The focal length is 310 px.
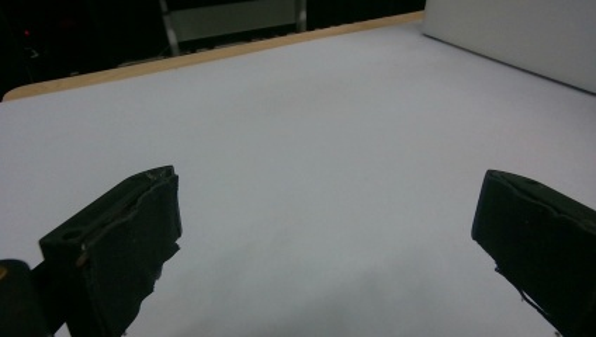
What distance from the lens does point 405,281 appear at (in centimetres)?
17.0

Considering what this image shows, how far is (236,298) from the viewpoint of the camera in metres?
0.16

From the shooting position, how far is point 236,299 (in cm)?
16.3

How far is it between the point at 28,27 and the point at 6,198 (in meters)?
1.79

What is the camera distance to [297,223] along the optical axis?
0.20 m

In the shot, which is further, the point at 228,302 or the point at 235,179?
the point at 235,179

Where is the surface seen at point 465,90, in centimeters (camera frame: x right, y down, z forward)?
(18.7, -8.8, 33.8)

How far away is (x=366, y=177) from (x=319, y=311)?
0.356ft

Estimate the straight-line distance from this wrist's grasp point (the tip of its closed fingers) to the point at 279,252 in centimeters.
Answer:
8.6

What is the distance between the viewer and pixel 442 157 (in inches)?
9.87

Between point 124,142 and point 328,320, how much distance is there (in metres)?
0.23

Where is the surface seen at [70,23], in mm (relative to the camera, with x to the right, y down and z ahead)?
(-1078, -693, 1437)

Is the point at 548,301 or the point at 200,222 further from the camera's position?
the point at 200,222

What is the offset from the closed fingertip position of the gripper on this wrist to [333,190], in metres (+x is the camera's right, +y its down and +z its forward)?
(0.016, 0.008, 0.110)

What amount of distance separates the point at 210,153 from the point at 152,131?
0.227 feet

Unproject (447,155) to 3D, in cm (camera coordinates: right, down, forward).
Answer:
(12.4, -1.1, 25.3)

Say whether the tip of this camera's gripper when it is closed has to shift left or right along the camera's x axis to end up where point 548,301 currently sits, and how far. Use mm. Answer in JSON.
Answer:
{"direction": "right", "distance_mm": 49}

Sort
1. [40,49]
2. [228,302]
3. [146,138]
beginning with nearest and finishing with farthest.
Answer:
[228,302]
[146,138]
[40,49]

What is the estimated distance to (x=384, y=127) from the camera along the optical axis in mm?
285

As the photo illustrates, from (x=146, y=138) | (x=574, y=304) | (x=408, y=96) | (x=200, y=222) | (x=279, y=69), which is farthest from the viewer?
(x=279, y=69)

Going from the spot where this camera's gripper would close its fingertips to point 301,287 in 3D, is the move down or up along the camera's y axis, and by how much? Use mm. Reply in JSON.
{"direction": "down", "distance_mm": 58}

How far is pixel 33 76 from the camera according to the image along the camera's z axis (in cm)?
116.5

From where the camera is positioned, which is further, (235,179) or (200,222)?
(235,179)

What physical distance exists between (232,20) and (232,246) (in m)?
1.73

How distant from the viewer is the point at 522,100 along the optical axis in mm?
321

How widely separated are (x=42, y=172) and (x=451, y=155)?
0.33 metres

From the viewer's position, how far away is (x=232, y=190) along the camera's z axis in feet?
0.73
